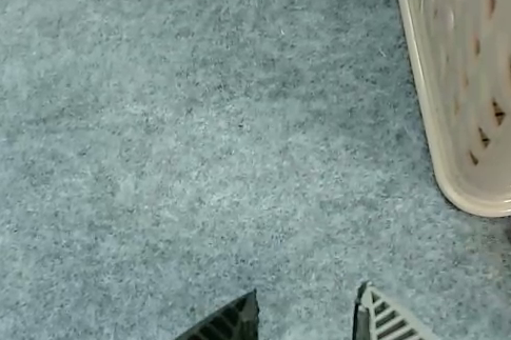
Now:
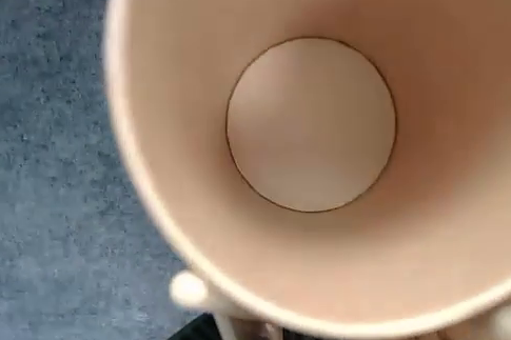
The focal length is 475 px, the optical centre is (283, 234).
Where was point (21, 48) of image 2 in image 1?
out of view
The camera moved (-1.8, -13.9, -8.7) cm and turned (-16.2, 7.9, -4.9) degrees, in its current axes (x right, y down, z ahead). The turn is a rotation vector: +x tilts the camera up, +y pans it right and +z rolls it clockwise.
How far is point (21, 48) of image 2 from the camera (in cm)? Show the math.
Same point in image 1: out of view, so can't triangulate
Depth ≈ 24.3 cm
